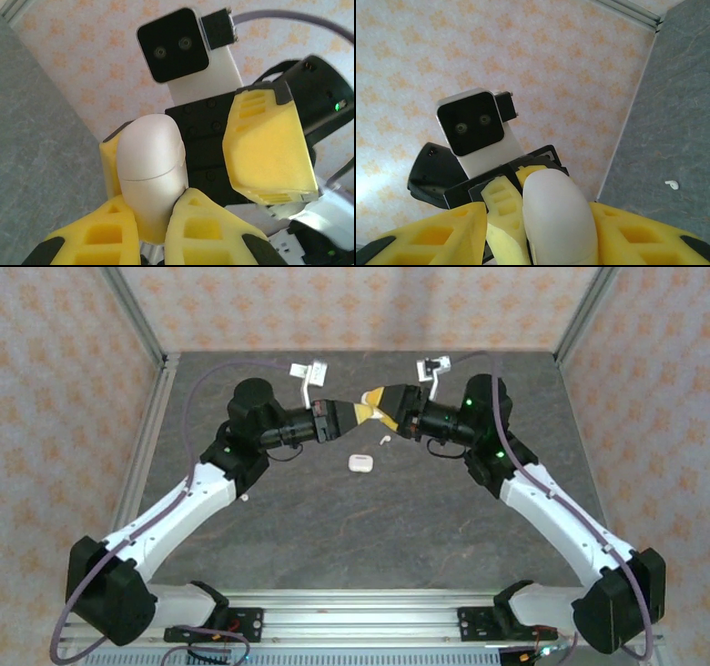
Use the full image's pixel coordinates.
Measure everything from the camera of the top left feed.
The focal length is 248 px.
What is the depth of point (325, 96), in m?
0.19
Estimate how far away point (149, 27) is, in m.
0.17
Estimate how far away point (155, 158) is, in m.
0.08
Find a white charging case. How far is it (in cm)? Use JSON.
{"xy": [150, 153], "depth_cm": 7.8}
